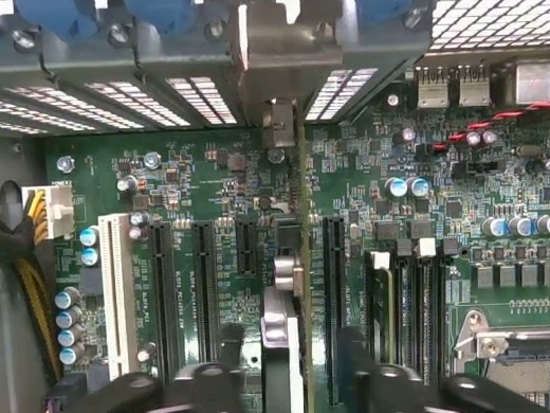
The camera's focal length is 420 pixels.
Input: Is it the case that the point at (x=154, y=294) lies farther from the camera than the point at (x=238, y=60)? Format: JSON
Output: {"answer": true}
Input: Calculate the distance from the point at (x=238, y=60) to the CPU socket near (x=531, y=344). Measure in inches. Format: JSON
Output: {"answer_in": 7.8}
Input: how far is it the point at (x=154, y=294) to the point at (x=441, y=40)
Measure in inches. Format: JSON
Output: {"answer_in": 6.4}
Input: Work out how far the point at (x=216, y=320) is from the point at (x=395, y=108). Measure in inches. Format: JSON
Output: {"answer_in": 5.1}
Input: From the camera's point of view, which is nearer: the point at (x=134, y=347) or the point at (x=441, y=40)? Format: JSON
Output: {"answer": "point at (x=441, y=40)"}
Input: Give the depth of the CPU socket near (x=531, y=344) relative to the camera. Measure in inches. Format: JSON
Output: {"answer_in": 7.9}
